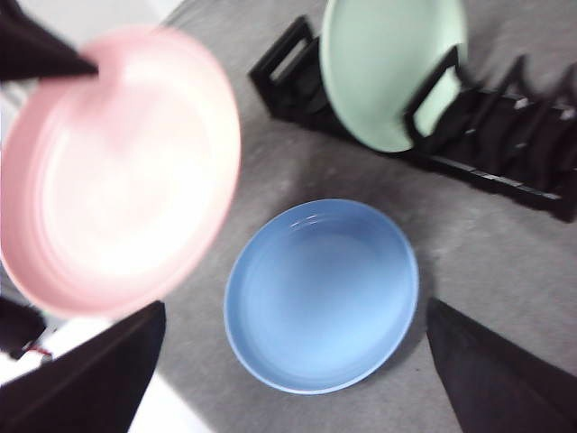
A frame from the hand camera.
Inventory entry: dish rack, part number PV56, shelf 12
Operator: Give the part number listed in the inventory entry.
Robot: PV56
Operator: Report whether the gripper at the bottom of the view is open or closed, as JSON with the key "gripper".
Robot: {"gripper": "open"}
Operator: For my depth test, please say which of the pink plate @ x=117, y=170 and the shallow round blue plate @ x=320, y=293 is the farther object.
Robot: The shallow round blue plate is the farther one.
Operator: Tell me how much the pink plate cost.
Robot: Can't tell from the photo
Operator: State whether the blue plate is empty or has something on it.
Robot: Empty
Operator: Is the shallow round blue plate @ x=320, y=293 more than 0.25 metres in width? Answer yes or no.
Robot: No.
